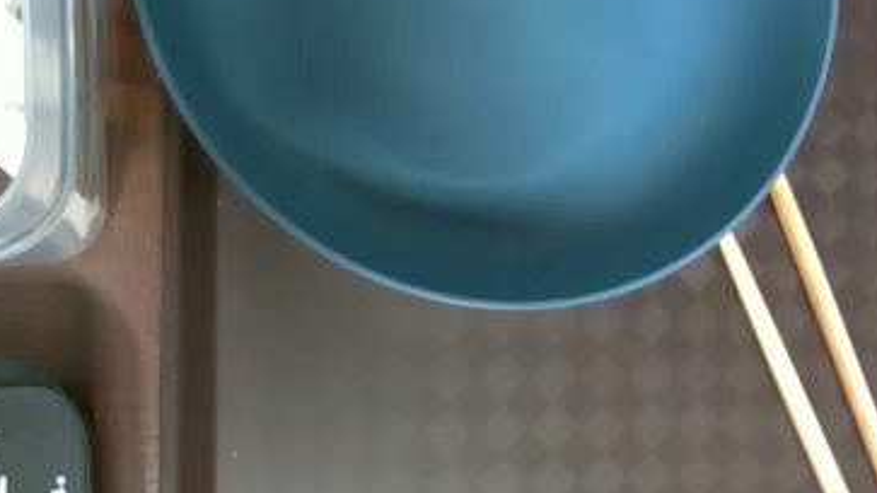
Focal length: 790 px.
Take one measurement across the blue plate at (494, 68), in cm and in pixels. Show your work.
Real size ~ 18.4 cm
Opposite edges: (175, 95), (817, 95)
Size in pixels = 817 - 175 = 642 px
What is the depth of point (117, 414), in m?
0.238
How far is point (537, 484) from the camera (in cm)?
25.9
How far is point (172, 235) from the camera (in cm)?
24.0
